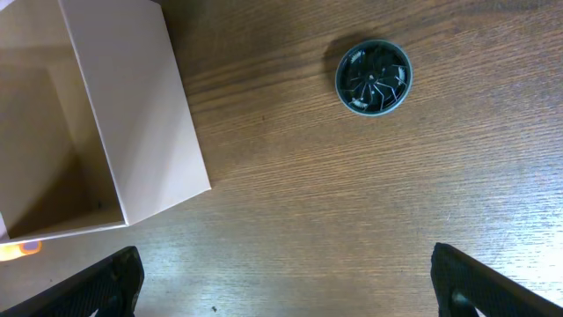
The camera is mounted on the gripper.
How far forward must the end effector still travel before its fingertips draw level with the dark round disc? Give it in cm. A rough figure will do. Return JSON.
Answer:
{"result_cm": 13}
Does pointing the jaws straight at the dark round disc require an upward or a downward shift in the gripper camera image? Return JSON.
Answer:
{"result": "up"}
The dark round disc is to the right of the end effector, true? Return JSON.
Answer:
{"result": true}
